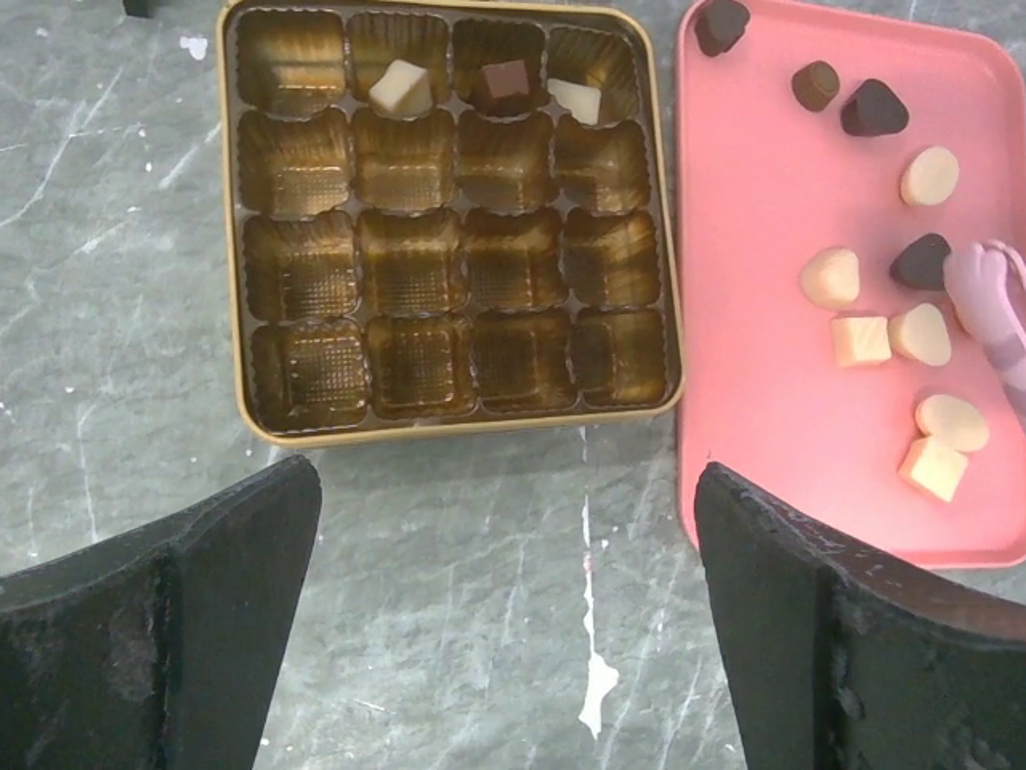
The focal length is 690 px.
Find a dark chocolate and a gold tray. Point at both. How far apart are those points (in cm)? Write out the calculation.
Dark chocolate: at (917, 265), depth ~ 37.2 cm
Gold tray: at (451, 257), depth ~ 31.7 cm
Offset in the image plane ~ 24.6 cm
Depth offset = 37.2 - 31.7 = 5.5 cm
Distance = sqrt(offset in the image plane**2 + depth offset**2) = sqrt(24.6**2 + 5.5**2) = 25.2 cm
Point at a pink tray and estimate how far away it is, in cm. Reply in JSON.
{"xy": [800, 421], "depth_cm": 36.5}
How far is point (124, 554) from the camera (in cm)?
9.0
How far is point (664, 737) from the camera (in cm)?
33.6
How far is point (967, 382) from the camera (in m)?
0.39
